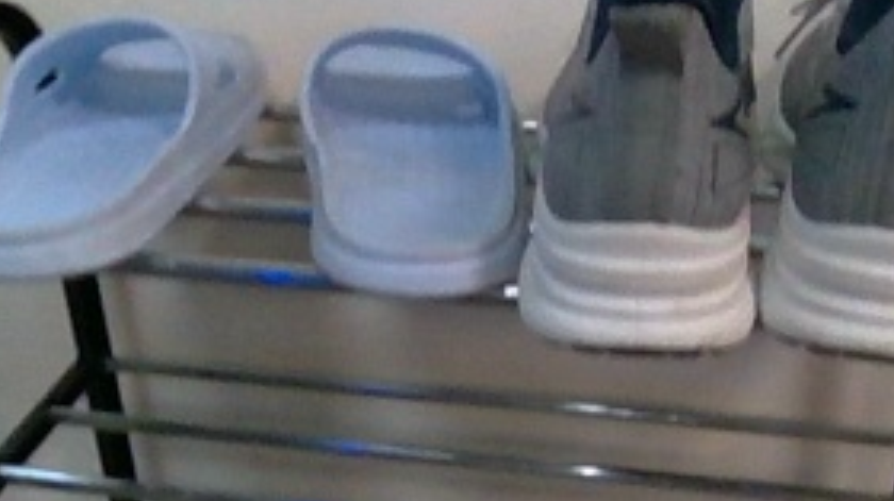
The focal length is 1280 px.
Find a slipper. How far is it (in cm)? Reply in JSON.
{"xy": [122, 110], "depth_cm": 55.3}
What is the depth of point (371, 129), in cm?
53.0
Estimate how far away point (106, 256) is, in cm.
52.4
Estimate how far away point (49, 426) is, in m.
0.722
